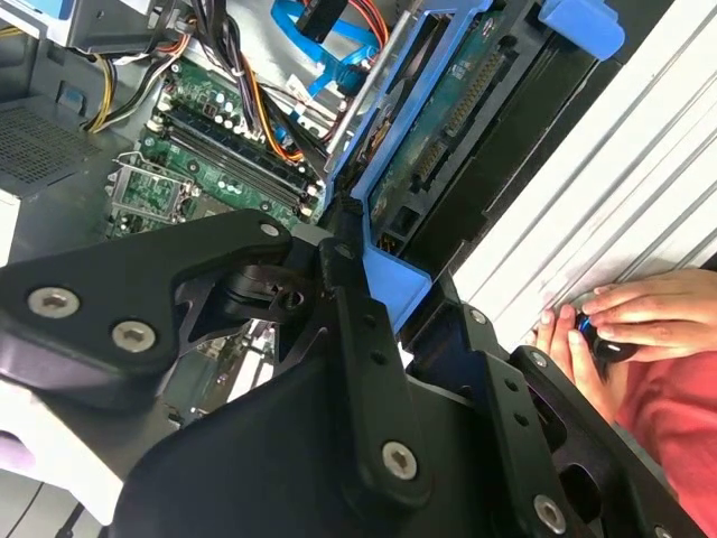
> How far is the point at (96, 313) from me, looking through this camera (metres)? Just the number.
0.065
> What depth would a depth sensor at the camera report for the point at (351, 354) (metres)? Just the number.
0.077
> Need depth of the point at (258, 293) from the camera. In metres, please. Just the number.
0.108
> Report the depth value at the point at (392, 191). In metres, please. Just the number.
0.138
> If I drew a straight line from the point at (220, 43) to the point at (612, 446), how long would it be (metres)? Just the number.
0.322
